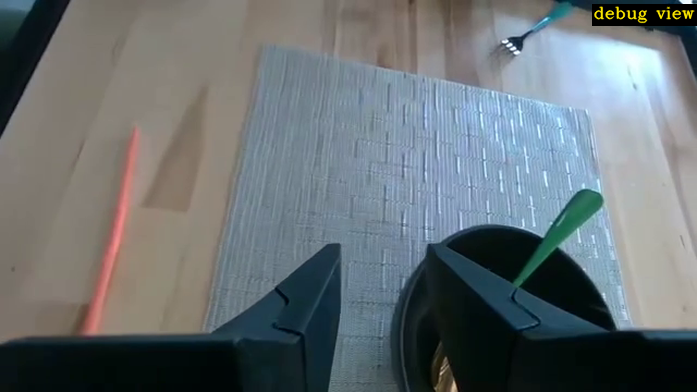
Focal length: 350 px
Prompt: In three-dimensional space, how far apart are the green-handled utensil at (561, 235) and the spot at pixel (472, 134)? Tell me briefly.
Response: Around 151 millimetres.

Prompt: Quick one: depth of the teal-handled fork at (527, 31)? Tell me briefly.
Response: 429 millimetres or so.

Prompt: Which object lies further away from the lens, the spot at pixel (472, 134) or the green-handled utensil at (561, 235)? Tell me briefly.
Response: the spot at pixel (472, 134)

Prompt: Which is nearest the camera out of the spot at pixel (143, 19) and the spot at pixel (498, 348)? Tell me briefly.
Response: Should be the spot at pixel (498, 348).

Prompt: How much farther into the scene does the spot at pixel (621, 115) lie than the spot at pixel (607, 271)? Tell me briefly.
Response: Just about 84 millimetres.

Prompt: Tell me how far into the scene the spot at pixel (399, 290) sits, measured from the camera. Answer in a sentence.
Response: I'd say 277 millimetres.

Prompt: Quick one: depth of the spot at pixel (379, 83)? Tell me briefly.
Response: 345 millimetres, roughly.

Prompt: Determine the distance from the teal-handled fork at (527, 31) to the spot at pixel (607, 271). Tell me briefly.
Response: roughly 292 millimetres

